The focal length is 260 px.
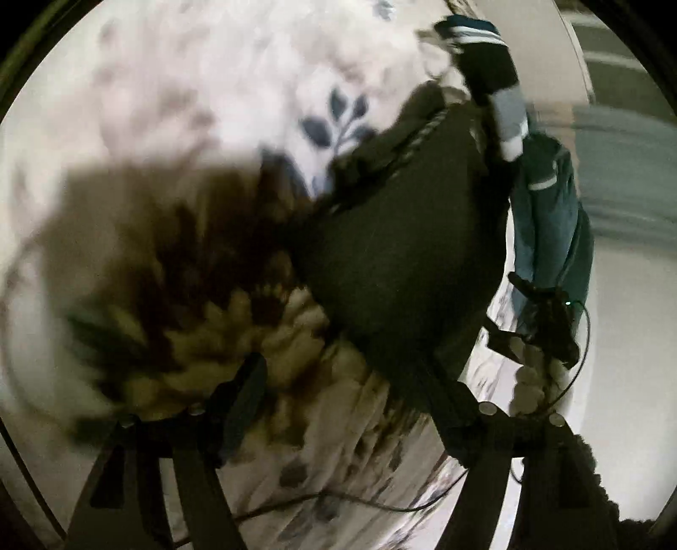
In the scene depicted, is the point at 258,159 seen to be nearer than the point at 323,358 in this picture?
Yes

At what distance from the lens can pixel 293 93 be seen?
11.7 cm

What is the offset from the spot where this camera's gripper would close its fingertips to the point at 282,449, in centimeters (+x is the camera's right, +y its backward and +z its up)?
(-4.0, -2.0, -7.9)

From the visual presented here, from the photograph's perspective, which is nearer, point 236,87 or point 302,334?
point 236,87

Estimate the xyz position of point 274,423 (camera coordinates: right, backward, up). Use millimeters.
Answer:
(-42, -144, -88)

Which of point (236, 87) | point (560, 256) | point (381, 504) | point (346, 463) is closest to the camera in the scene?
point (236, 87)

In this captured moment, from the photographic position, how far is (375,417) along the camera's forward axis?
230mm

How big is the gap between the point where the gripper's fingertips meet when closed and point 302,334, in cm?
3.1

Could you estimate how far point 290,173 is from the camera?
0.13 meters

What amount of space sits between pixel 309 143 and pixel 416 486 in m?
0.60

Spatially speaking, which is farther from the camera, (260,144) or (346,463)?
(346,463)

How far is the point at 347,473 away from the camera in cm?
21.6

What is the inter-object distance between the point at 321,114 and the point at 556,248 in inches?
31.94

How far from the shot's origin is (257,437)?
5.32 inches

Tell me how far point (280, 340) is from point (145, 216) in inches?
3.78

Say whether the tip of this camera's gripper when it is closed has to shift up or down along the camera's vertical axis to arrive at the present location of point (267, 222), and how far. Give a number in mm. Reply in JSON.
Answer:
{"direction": "up", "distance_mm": 66}

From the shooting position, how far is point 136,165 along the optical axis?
2.79 inches

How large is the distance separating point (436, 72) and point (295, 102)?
24.6 centimetres

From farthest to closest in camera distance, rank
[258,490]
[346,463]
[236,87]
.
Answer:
1. [346,463]
2. [258,490]
3. [236,87]

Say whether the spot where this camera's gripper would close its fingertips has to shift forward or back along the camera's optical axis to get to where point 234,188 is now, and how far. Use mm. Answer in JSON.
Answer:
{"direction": "back", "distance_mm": 24}

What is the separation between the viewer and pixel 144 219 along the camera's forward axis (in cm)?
7.9

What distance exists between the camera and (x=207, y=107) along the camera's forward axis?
8.6cm

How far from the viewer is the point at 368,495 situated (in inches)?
10.17

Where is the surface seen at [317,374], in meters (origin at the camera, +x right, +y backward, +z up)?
(-0.015, -0.165, -0.059)

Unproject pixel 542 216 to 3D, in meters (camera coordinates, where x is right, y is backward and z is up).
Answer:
(0.546, -0.521, 0.186)

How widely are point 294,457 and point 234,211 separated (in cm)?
17.2

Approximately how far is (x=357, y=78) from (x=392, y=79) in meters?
0.06
